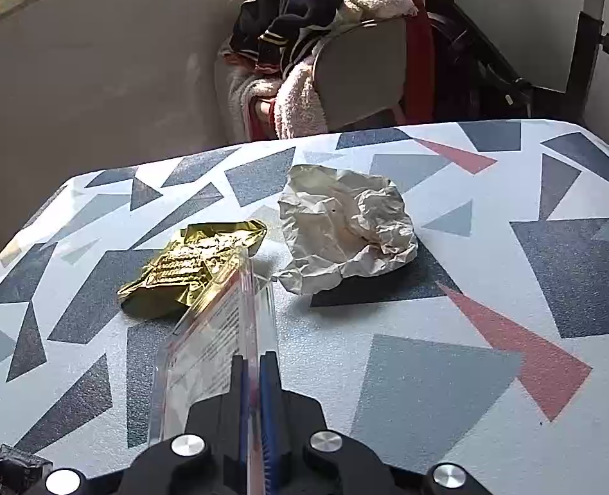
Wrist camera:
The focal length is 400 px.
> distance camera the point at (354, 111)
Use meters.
0.917 m
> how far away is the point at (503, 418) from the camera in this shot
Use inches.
7.8 in
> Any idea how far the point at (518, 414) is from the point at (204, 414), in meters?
0.198 m
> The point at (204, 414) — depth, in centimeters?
8.8 cm
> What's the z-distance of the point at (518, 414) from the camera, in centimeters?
19.8 cm
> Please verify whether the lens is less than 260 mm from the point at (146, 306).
nope
